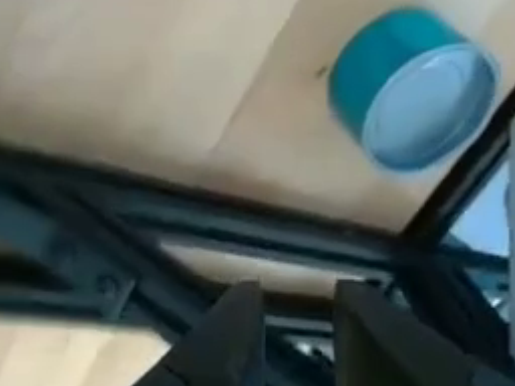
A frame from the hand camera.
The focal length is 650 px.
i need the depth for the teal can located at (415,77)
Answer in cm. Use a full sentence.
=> The range from the camera to the teal can located at (415,77) is 25.5 cm.
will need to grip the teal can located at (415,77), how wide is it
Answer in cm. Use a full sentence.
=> Edge to edge, the teal can located at (415,77) spans 6.8 cm.
